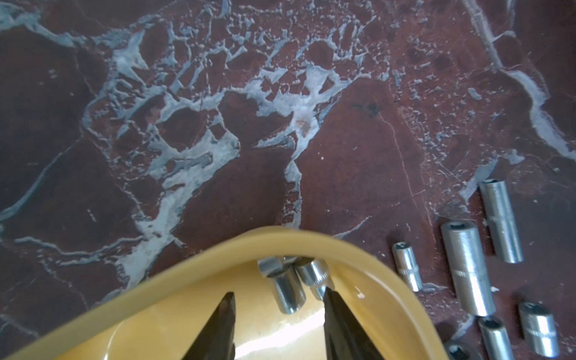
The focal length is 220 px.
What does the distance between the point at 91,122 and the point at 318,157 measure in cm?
12.6

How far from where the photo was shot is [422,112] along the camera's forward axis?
136 mm

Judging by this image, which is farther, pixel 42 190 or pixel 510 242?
pixel 510 242

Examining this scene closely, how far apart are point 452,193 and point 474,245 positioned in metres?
0.030

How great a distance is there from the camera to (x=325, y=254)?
61 mm

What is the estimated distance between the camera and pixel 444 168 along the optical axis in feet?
0.456

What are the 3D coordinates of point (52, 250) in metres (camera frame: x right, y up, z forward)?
(-0.126, -0.035, 0.111)

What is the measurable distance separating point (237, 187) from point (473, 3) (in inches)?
7.18

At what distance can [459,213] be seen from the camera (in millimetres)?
141

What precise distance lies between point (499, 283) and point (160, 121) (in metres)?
0.229

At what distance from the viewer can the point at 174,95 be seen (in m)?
0.118

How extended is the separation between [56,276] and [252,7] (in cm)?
17.5

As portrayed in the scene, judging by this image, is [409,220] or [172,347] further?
[409,220]

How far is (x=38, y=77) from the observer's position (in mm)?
109

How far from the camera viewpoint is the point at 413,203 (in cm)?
13.7

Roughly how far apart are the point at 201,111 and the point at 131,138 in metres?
0.040

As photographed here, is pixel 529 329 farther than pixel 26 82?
Yes

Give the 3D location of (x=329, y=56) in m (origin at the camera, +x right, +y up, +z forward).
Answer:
(0.024, 0.068, 0.129)

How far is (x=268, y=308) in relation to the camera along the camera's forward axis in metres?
0.122

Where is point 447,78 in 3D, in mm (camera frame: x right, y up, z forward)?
(99, 60, 138)

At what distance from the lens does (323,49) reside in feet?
0.420
